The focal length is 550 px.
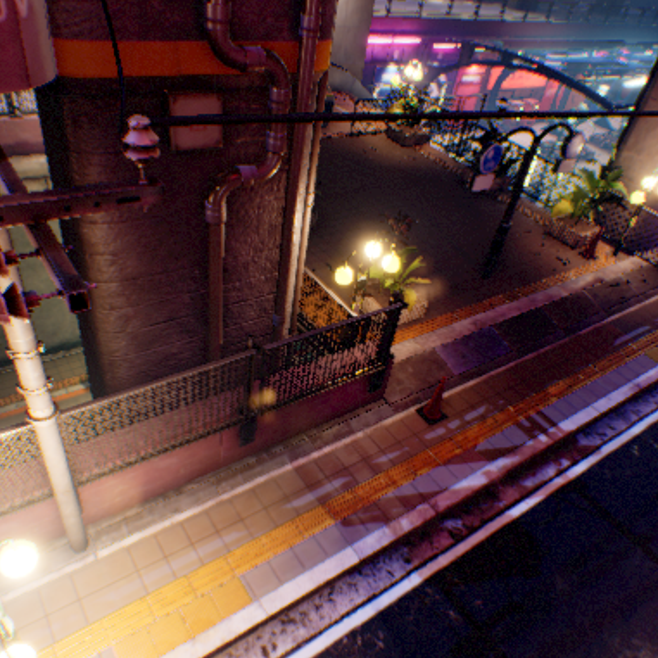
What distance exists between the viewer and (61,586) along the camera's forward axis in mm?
6224

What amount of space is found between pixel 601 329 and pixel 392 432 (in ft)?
20.2

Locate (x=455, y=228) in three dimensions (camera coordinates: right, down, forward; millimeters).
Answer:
(3293, -2571, 14501)

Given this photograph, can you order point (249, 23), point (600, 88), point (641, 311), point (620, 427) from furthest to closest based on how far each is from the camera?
point (600, 88) > point (641, 311) > point (620, 427) > point (249, 23)

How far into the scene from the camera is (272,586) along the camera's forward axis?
655 cm

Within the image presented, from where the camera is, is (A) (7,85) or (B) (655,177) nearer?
(A) (7,85)

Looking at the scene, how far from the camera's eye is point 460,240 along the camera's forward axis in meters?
14.0

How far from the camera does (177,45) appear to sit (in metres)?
5.65

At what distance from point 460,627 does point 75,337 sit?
49.4ft

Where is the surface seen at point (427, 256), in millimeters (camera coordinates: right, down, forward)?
(2334, -1680, 13132)

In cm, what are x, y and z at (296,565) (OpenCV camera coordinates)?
(-41, 298, 680)

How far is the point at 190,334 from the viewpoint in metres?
8.02

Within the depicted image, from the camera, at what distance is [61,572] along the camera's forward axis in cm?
635

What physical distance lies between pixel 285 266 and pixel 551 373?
5851 mm

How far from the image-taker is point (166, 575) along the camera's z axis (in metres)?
6.48

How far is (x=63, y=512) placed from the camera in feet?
19.8

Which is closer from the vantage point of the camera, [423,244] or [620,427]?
[620,427]

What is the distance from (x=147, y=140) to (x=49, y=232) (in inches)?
20.9

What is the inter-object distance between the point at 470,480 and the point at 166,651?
4.73 metres

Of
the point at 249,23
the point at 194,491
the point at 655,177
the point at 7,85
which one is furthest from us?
the point at 655,177

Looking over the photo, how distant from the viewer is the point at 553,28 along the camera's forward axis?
40.7 metres

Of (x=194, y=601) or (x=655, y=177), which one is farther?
(x=655, y=177)

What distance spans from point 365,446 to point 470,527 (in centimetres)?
192
